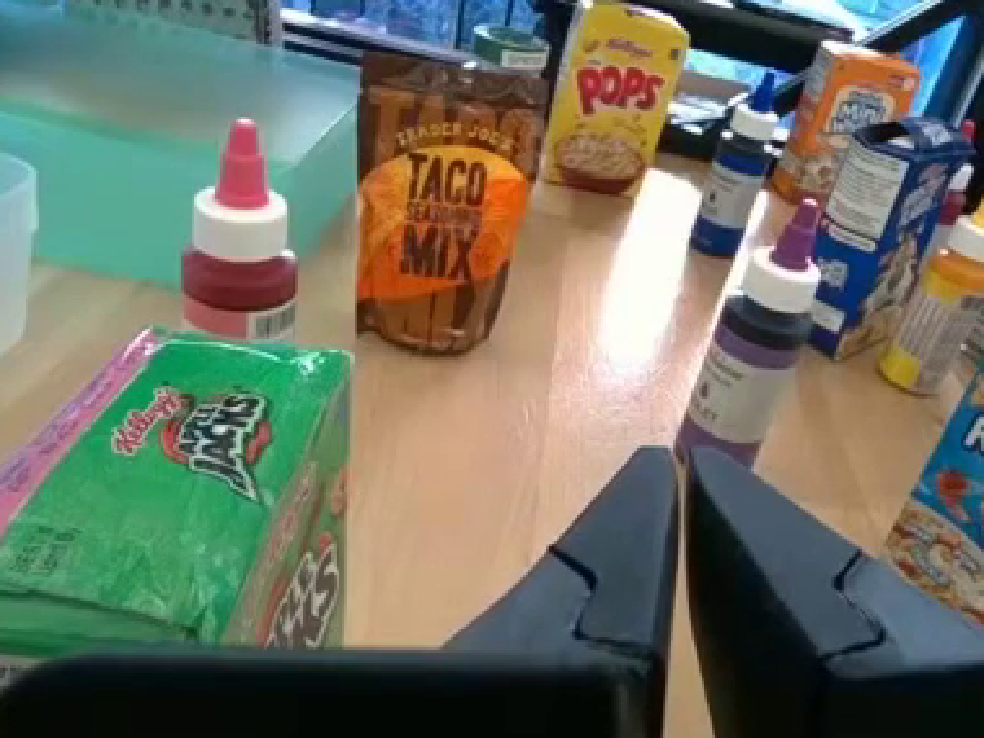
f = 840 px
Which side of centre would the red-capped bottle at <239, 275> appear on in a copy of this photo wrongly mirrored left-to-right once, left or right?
right
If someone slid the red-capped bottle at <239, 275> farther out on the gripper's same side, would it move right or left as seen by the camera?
left
